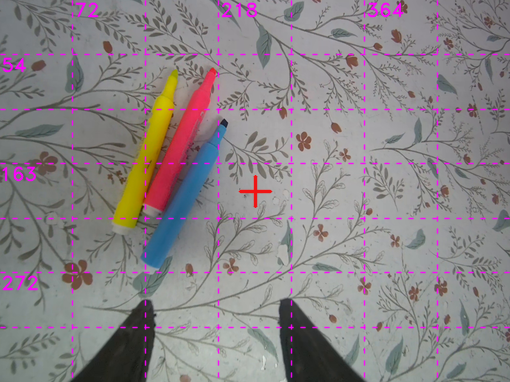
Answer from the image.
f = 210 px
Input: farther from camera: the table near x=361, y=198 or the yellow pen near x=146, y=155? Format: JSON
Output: {"answer": "table"}
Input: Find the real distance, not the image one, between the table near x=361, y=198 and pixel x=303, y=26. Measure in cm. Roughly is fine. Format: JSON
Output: {"answer_cm": 17}
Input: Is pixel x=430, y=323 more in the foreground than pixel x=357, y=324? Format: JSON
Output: {"answer": false}
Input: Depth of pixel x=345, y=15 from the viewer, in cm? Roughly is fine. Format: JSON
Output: {"answer_cm": 25}
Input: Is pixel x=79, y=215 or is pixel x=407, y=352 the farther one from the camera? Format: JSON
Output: {"answer": "pixel x=407, y=352"}
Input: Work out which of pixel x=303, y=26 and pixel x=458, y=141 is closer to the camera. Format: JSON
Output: {"answer": "pixel x=303, y=26"}
